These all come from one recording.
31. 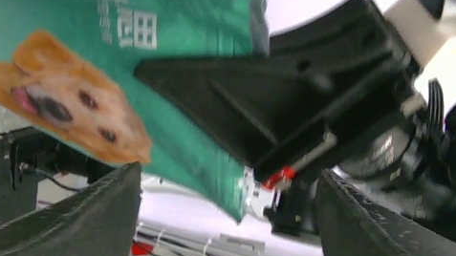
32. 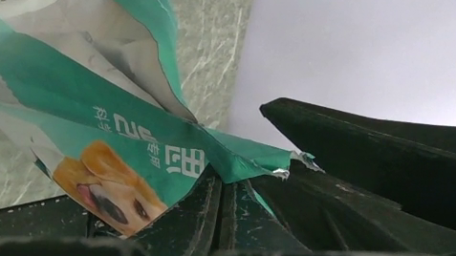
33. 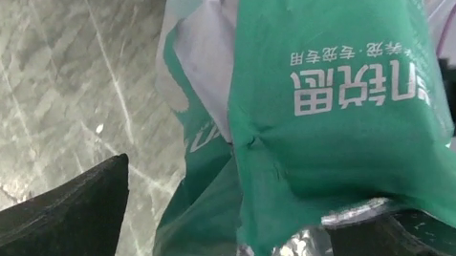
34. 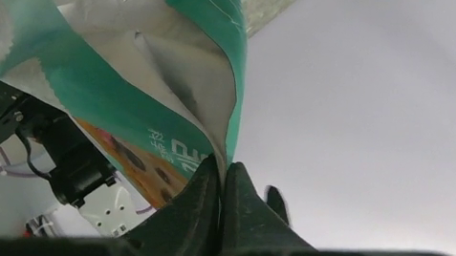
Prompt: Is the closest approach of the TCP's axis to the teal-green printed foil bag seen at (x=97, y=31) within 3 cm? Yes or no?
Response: No.

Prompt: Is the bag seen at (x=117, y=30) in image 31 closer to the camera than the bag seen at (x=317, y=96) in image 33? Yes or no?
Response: No.

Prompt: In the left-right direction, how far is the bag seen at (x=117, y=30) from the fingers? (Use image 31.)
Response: 5.3 cm left.

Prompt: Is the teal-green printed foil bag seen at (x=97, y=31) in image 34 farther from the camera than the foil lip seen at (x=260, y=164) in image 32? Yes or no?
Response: Yes.

